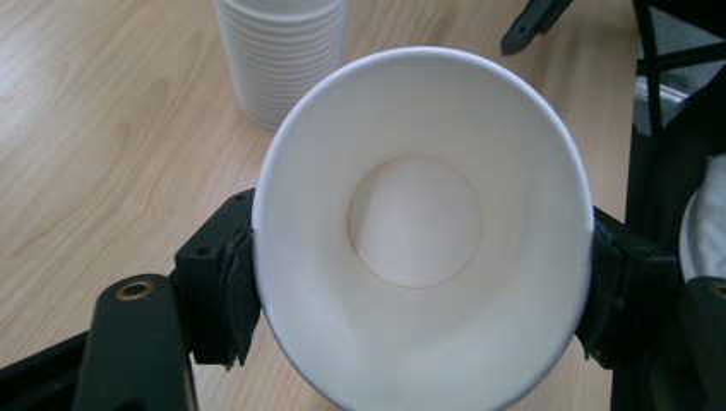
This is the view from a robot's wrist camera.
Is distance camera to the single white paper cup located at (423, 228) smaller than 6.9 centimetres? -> no
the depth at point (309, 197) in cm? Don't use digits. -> ten centimetres
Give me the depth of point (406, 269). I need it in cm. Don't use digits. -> thirteen centimetres
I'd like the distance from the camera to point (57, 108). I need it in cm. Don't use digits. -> twenty-four centimetres
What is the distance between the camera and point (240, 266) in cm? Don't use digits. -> eight centimetres
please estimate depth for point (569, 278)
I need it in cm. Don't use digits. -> eight centimetres
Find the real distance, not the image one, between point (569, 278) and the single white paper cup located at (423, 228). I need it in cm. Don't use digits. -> five centimetres
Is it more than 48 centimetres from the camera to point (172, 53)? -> no
